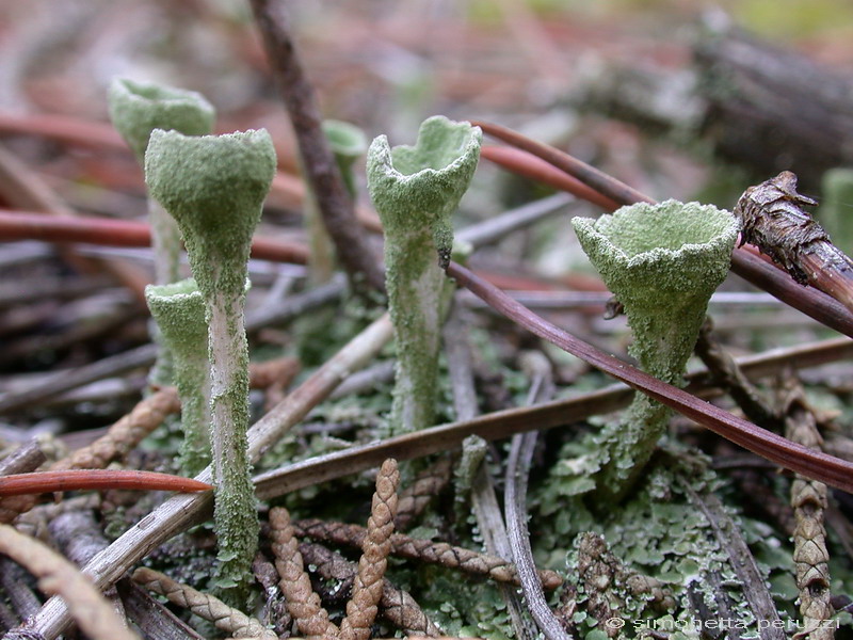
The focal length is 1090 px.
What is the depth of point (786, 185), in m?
0.051
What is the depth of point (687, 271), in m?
0.048
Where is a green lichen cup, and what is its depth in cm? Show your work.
Location: (219, 270)
Endpoints: (209, 136), (238, 600)
Size in pixels = sqrt((238 - 209)**2 + (600 - 136)**2) = 465 px
True size ~ 2.0 cm
Distance from the camera = focal length * true size / size in pixels = 1090 * 2.0 / 465 = 4.7 cm
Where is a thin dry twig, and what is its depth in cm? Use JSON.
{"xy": [734, 379], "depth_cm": 5.8}
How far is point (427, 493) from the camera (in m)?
0.057
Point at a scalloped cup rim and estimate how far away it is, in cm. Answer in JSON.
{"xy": [659, 251], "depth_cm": 4.7}
